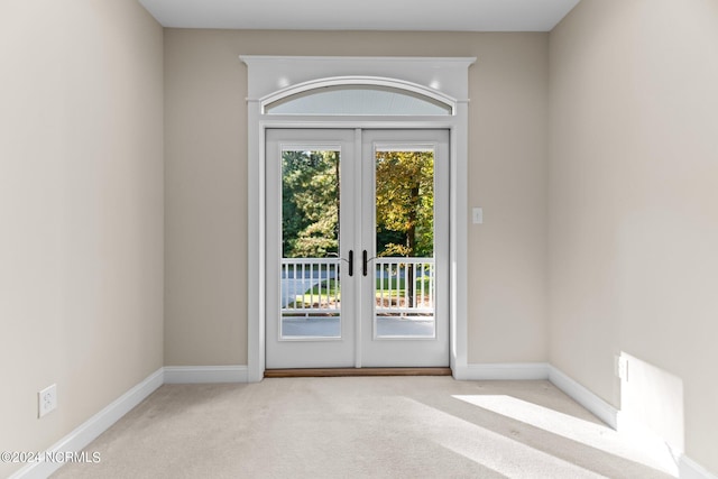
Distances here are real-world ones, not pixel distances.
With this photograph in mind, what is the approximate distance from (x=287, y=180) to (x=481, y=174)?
1587mm

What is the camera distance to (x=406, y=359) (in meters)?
3.50

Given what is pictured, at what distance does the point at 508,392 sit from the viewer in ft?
10.1

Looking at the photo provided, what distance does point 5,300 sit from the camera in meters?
1.75

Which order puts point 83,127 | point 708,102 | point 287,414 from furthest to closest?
point 287,414
point 83,127
point 708,102

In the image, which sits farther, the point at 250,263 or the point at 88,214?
the point at 250,263

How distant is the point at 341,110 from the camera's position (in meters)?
3.36

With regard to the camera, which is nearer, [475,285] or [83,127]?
[83,127]

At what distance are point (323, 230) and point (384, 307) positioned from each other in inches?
32.8

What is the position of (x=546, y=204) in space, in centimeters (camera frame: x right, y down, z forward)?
(152, -28, 334)

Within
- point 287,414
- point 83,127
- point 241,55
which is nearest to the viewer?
point 83,127

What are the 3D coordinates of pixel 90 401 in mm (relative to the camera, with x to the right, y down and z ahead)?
(-1525, 917, 2352)

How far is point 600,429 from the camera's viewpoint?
251 cm

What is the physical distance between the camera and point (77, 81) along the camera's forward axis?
2.24 m

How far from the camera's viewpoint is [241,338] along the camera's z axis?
328 centimetres

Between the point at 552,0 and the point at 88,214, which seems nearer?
the point at 88,214

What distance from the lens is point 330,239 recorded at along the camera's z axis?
3.48 meters

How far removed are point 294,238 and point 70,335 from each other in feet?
5.57

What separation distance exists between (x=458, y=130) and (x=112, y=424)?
10.4 ft

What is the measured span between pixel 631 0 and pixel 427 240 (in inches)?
79.9

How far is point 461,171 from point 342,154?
0.98 m

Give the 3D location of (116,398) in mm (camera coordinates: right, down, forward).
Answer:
(-1530, 1003, 2609)

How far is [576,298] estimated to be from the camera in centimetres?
296
